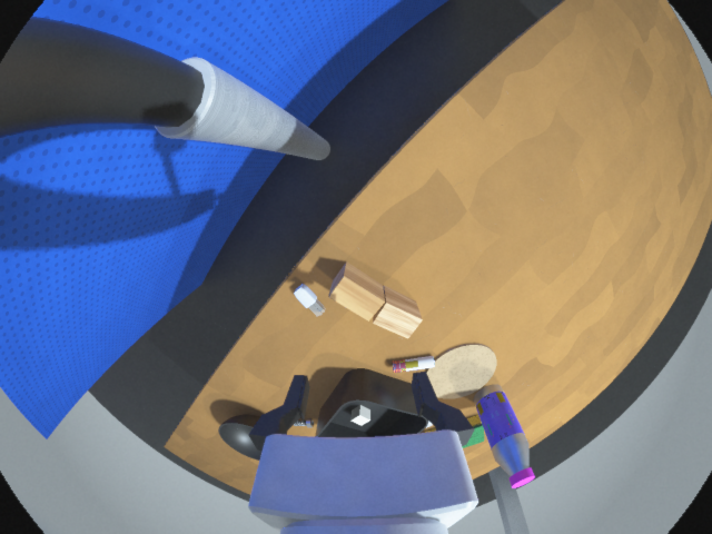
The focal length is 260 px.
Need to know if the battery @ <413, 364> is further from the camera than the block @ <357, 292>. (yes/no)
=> Yes
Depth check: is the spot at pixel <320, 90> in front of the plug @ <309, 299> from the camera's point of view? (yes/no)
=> No
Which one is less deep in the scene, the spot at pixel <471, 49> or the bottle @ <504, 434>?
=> The bottle @ <504, 434>
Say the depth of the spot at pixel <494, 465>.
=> 42.7 cm
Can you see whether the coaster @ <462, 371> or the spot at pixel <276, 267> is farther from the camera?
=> The spot at pixel <276, 267>
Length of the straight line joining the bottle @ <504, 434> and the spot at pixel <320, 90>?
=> 96.1 cm
